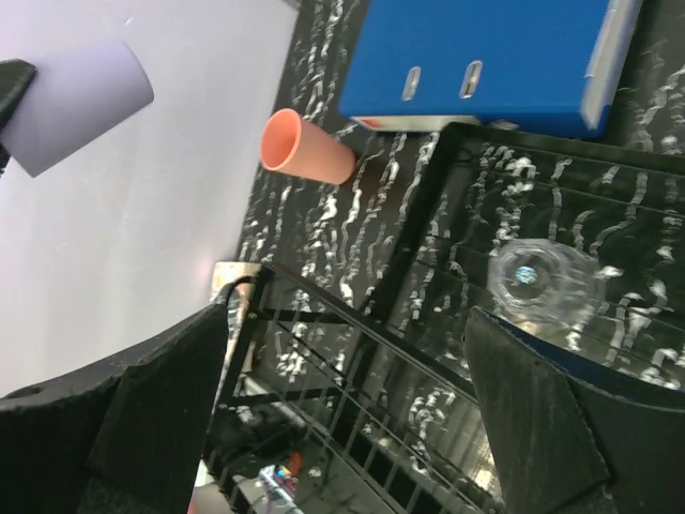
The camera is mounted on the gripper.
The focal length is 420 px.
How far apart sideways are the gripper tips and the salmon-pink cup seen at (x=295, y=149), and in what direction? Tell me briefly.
Approximately 0.064 meters left.
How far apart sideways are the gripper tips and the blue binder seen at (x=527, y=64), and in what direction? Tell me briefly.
Approximately 0.180 meters right.
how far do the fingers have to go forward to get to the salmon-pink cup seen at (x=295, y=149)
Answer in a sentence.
I'd say 0.390 meters.
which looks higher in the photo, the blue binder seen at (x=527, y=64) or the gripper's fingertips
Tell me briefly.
The blue binder seen at (x=527, y=64) is higher in the photo.
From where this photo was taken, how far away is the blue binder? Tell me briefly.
Around 0.407 meters.
